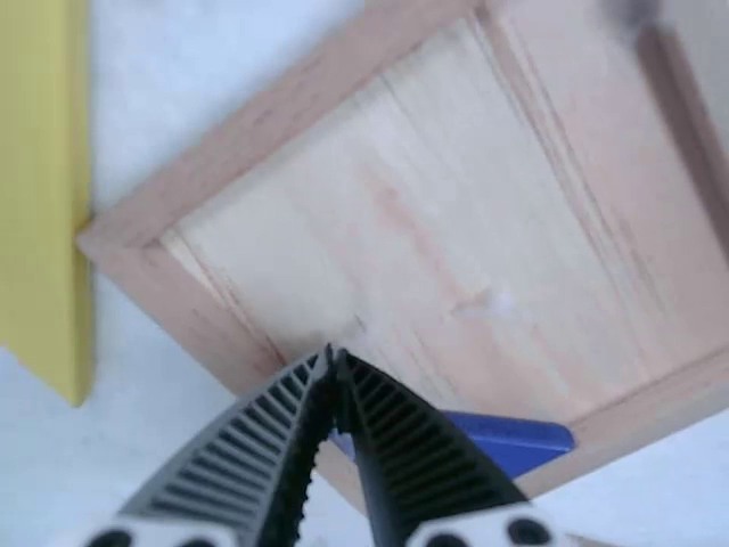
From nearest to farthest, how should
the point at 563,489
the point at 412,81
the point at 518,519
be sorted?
the point at 518,519, the point at 412,81, the point at 563,489

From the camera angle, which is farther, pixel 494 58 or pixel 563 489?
pixel 563 489

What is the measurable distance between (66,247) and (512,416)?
0.364ft

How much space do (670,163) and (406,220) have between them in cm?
5.4

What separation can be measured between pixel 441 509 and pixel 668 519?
107mm

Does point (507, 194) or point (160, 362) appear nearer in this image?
point (507, 194)

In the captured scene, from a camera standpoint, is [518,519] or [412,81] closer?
[518,519]

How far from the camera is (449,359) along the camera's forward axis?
0.125m

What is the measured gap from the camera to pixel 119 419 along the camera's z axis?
0.443 ft

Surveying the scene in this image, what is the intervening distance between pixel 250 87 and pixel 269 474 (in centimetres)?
7.1

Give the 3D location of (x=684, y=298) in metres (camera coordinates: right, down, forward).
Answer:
(0.072, 0.005, 0.116)

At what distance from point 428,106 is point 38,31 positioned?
7.0 centimetres

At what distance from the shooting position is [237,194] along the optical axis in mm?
109

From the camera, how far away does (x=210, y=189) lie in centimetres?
10.1

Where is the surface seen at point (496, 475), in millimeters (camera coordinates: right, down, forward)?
(22, 34, 86)

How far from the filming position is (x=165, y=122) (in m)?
0.103

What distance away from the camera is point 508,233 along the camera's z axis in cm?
11.1

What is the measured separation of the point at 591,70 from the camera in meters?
0.096

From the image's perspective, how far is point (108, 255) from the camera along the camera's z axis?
0.347 feet

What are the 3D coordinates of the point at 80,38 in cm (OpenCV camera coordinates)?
(-5.2, -4.3, 9.4)

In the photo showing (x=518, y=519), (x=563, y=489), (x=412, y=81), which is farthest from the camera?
(x=563, y=489)

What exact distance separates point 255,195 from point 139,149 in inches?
0.97

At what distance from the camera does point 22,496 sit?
0.148 metres
